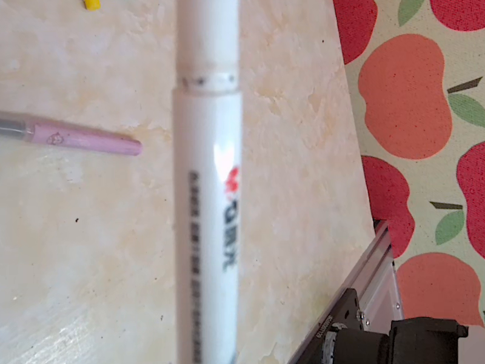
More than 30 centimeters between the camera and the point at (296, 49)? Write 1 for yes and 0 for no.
1
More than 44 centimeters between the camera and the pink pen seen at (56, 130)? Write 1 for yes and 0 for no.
0
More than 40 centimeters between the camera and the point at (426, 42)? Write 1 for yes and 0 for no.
1
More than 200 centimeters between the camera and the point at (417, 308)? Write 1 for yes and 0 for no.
0
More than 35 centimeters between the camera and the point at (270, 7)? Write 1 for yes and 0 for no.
1
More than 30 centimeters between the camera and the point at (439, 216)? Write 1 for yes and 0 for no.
1
